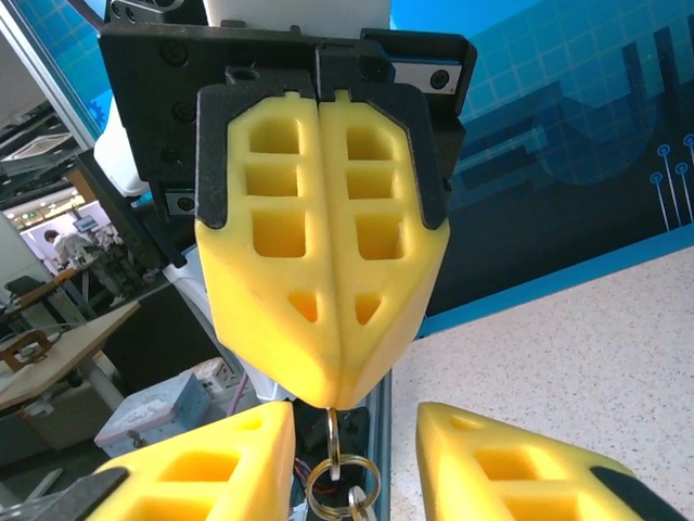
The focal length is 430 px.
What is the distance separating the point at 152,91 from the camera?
10.8 cm

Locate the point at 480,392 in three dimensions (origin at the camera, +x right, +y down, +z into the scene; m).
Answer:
(0.176, 0.169, 0.563)

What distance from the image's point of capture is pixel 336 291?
77 mm

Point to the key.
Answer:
(330, 426)

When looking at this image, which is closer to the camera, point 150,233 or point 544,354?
point 150,233

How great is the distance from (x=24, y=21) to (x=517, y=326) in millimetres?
898

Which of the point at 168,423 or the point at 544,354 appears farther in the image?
the point at 168,423

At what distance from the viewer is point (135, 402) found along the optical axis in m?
0.835

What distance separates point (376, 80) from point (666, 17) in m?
0.712

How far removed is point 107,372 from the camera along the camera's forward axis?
8.234 ft

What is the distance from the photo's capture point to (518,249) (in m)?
0.740

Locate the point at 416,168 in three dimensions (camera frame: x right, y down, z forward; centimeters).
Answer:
(1.5, -2.1, 9.1)

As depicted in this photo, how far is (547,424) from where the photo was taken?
472 mm

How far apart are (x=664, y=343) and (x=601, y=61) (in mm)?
407

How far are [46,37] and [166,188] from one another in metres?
0.748

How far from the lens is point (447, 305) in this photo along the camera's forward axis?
0.796 metres

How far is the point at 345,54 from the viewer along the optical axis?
0.104 metres

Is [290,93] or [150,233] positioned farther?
[150,233]
